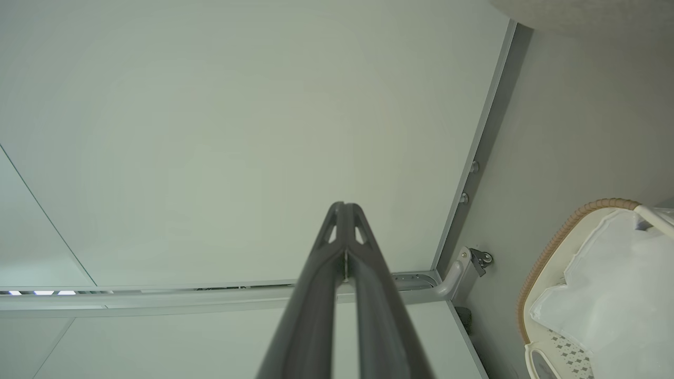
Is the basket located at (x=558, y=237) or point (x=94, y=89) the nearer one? the basket located at (x=558, y=237)
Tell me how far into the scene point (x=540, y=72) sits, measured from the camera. 54.5 cm
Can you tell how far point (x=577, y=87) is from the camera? 46.3 cm
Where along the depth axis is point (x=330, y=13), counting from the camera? 50.5 cm
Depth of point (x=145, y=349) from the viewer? 65.2 cm
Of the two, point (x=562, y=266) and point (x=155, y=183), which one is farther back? point (x=155, y=183)
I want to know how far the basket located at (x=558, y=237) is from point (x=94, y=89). 89.2 cm
